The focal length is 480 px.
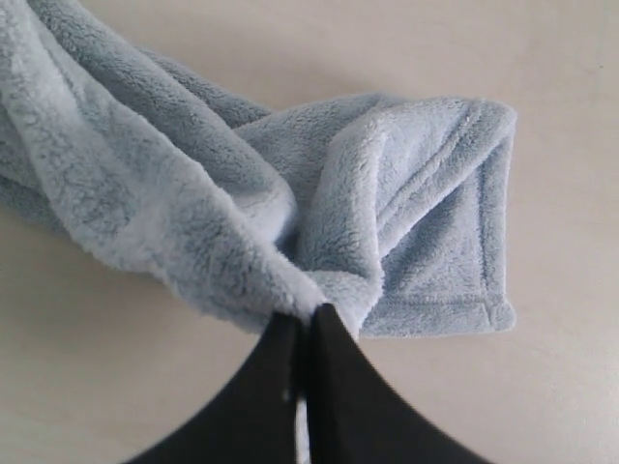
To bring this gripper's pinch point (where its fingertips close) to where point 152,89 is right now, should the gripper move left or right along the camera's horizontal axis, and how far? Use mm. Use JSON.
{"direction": "left", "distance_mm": 69}

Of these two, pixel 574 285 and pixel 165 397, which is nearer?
pixel 165 397

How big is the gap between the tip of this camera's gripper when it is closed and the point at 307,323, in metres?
0.02

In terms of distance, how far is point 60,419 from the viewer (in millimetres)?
221

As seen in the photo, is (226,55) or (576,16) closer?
(226,55)

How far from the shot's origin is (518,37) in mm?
314

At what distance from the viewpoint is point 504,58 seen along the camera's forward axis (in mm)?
310

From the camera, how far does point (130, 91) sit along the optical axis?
21.3 cm

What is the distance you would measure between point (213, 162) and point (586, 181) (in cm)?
25.3

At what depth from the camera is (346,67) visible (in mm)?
279

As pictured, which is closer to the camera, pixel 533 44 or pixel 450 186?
pixel 450 186

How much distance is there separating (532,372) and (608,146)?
6.42 inches

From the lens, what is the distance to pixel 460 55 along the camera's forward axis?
30.0 centimetres

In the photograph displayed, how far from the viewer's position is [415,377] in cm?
27.4

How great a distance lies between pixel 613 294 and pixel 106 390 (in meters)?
0.31

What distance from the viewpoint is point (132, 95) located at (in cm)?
21.4

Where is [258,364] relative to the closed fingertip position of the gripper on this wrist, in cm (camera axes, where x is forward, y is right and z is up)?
(-3.4, -0.8, 0.4)

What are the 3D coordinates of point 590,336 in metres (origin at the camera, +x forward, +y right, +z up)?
(0.310, 0.182, -0.081)

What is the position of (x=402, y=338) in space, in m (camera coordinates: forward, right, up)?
(0.273, 0.054, -0.072)

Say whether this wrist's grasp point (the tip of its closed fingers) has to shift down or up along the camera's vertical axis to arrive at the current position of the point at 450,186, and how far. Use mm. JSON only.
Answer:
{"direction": "up", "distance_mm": 46}

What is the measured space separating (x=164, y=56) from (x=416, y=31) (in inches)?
5.93

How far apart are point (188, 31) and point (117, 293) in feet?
0.46

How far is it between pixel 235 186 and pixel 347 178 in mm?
50

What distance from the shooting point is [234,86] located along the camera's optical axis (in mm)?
259

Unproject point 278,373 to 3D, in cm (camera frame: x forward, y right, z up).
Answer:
(8.4, -0.5, -2.8)
